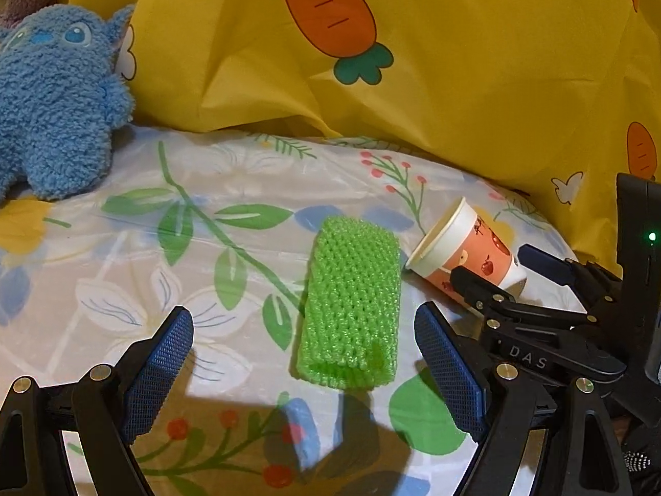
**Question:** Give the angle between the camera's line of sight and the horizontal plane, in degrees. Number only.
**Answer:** 45

